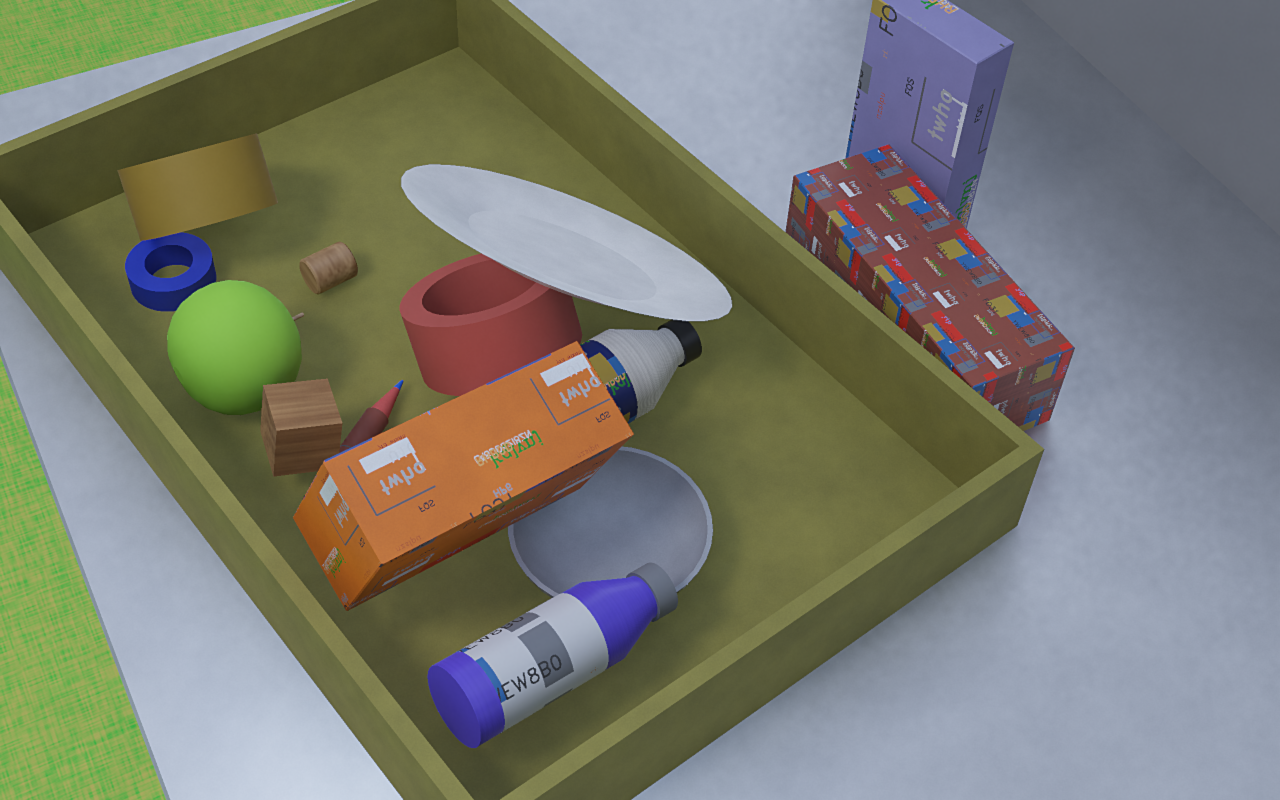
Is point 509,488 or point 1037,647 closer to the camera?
point 509,488

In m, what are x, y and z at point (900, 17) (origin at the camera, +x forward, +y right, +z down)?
(1.075, 0.169, -0.249)

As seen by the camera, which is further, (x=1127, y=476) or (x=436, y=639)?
(x=1127, y=476)

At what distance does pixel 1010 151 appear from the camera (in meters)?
1.249

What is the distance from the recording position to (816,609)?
0.888m

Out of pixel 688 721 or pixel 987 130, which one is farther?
pixel 987 130

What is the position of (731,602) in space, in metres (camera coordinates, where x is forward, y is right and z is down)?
(0.970, 0.054, 0.119)

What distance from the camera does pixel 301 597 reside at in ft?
2.872

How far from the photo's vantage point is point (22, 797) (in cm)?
169.1

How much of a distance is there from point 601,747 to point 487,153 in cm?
54.1

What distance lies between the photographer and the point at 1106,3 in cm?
128.3

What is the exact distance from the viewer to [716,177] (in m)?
1.105

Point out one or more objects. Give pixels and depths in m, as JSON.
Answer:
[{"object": "block", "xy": [299, 426], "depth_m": 0.969}]

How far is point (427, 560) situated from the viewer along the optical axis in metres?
0.897

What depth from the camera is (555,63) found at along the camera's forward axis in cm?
119.1

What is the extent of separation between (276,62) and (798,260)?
418 mm

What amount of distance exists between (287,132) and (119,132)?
0.427ft

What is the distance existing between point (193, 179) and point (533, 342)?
0.255m
